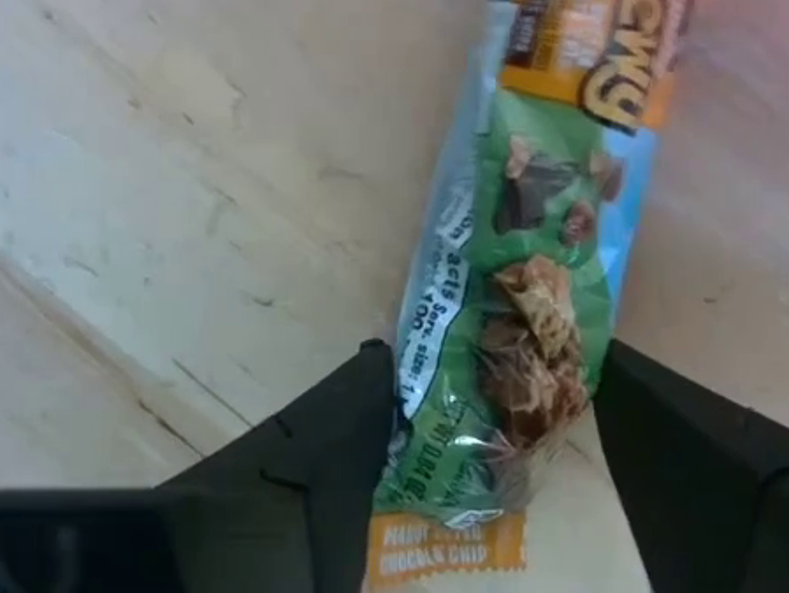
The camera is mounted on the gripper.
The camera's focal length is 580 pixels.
The straight-line distance between the gripper tips and the green-and-orange granola bar at x=533, y=277 is 0.03 m.
